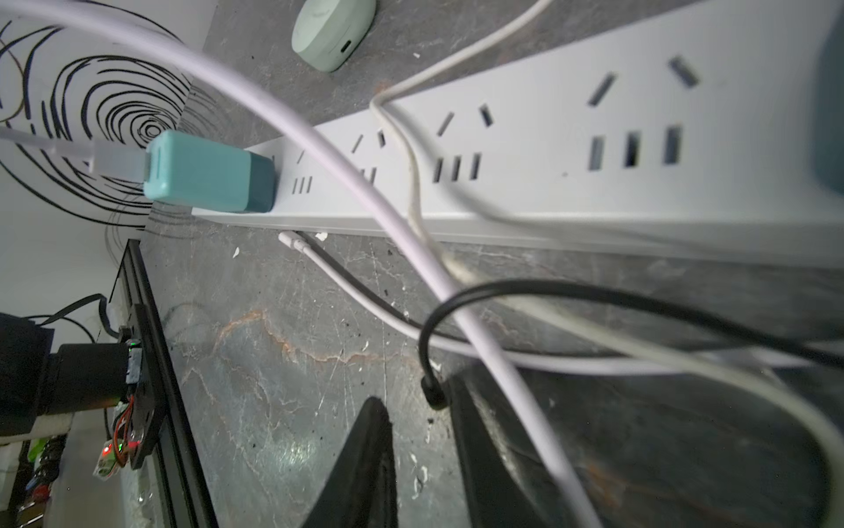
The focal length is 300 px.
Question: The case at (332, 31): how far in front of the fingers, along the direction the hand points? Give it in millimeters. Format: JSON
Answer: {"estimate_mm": 154}

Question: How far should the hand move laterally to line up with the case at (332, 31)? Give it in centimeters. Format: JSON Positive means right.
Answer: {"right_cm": -5.5}

